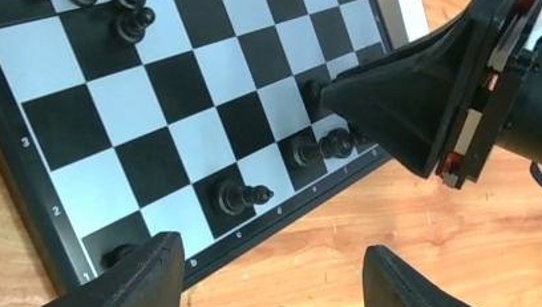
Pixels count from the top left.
| pixel (169, 52) distance to camera | 0.29 m. |
| pixel (397, 200) minus pixel (77, 205) depth | 0.17 m. |
| pixel (113, 19)/pixel (336, 227) closer to camera | Pixel (113, 19). |
| straight-line distance pixel (75, 246) to pixel (77, 205) | 0.02 m. |
